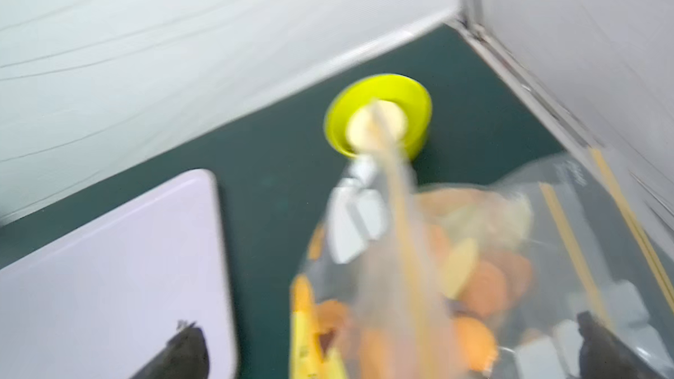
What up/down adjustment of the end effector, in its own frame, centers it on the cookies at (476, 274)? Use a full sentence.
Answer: The up/down offset of the cookies at (476, 274) from the tool axis, in the gripper frame, is 14.5 cm down.
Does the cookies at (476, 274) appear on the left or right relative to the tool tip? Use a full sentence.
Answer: In this image, the cookies at (476, 274) sits on the gripper's right.
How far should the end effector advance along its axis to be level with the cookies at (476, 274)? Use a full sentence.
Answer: Along the gripper's pointing direction, the cookies at (476, 274) lies ahead of the fingertips by 16.8 cm.
